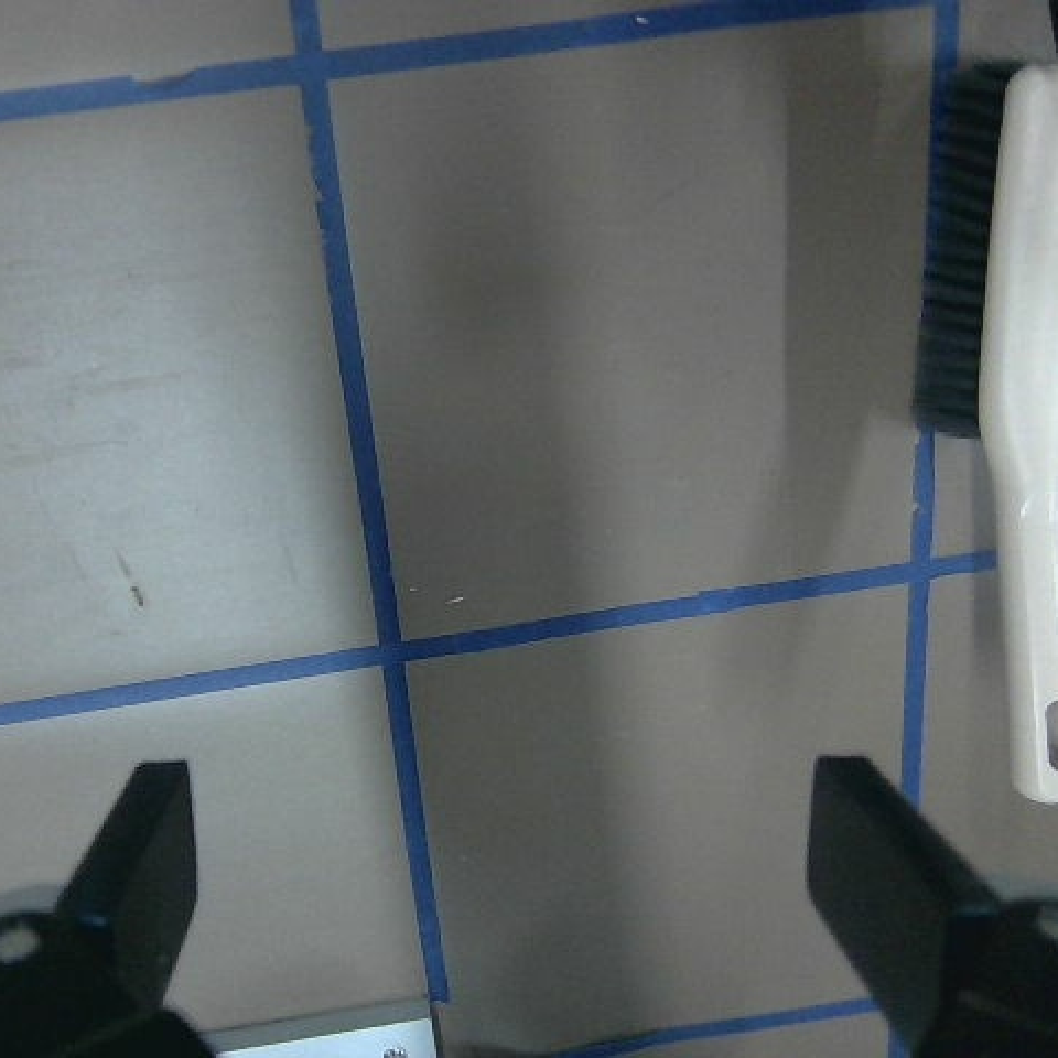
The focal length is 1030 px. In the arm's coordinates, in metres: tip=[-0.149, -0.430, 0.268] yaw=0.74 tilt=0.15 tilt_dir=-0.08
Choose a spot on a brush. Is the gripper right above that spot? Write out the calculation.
Brush: at (1023, 137)
Where the gripper would land: (401, 415)
Gap right in the image ≈ 0.217 m
Gap up in the image ≈ 0.100 m
Image right, in the arm's axes = (cos(yaw), sin(yaw)) = (cos(0.74), sin(0.74)) = (0.738, 0.674)
Image up, in the arm's axes = (-sin(yaw), cos(yaw)) = (-0.674, 0.738)
Move = gap right · image right + gap up · image up = 0.217 · (0.738, 0.674) + 0.100 · (-0.674, 0.738) = (0.093, 0.220) m
Target = tip + move = (-0.149, -0.430) + (0.093, 0.220) = (-0.056, -0.210) m
Length of the move = √(0.093² + 0.220²) = 0.239 m
Lined up (within 0.02 m)? 0.239 ≥ 0.02, so no
